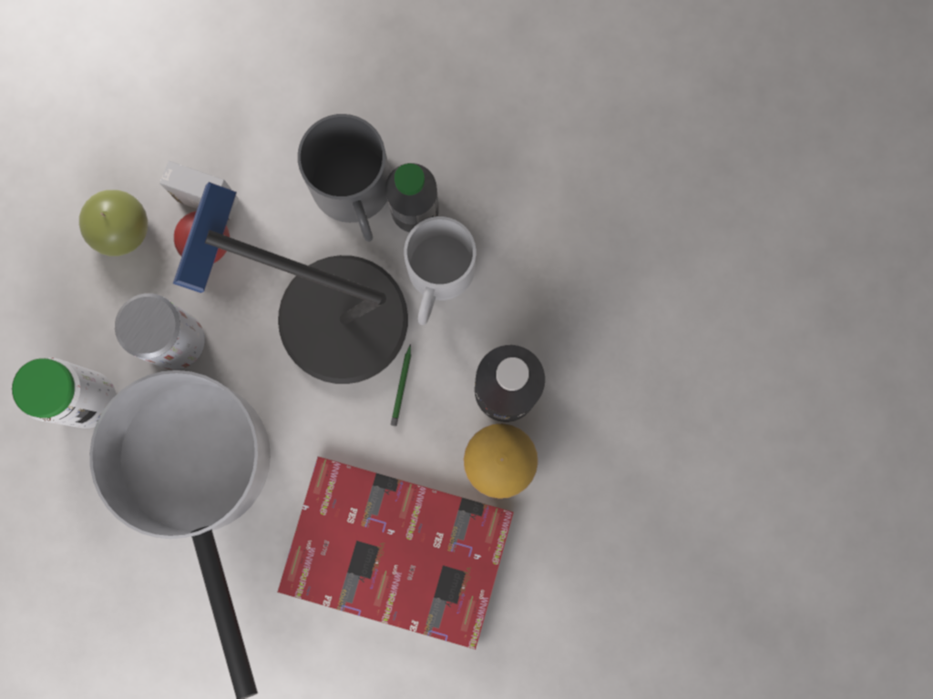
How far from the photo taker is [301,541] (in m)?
1.27

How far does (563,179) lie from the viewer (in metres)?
1.34

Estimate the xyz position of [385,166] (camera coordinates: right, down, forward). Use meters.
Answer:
(-0.084, -0.191, 1.245)

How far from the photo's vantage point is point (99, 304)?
132.2 cm

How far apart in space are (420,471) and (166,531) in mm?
274

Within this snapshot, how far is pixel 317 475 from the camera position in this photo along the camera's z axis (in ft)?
4.20

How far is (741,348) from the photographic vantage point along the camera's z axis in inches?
51.85

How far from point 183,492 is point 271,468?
0.319ft

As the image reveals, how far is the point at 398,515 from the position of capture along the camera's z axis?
4.180 feet

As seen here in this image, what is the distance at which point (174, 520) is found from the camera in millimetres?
1289

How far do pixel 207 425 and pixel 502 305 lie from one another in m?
0.35

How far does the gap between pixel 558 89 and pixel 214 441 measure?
0.55m

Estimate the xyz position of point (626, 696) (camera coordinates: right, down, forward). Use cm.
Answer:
(17.0, 37.0, 127.2)

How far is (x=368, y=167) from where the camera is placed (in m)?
1.34

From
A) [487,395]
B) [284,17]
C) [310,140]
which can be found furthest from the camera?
[284,17]

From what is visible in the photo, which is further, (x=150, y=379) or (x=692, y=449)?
(x=692, y=449)
